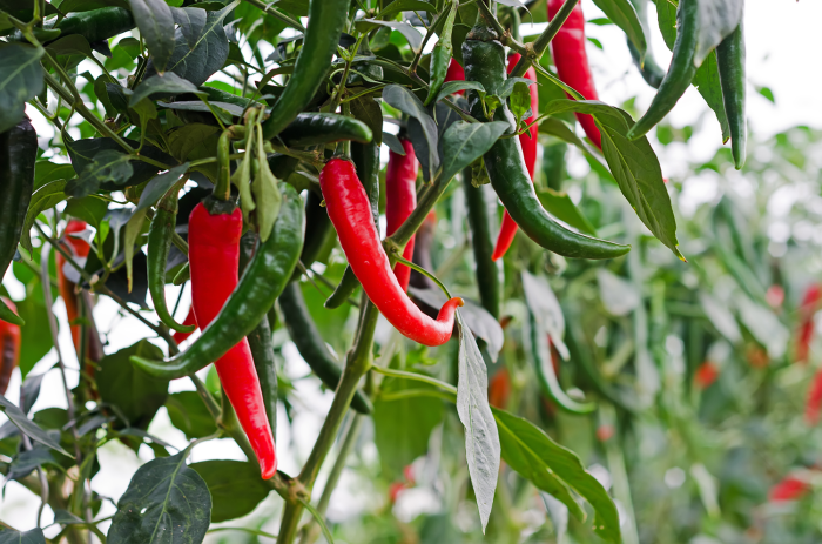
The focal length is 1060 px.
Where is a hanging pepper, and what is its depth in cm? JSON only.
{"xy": [514, 162], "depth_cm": 48.7}
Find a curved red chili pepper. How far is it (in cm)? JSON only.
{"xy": [209, 304], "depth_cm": 46.7}
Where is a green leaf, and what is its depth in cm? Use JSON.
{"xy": [476, 421], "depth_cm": 48.7}
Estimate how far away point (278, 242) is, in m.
0.42
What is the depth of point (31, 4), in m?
0.46
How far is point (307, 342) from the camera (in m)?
0.64
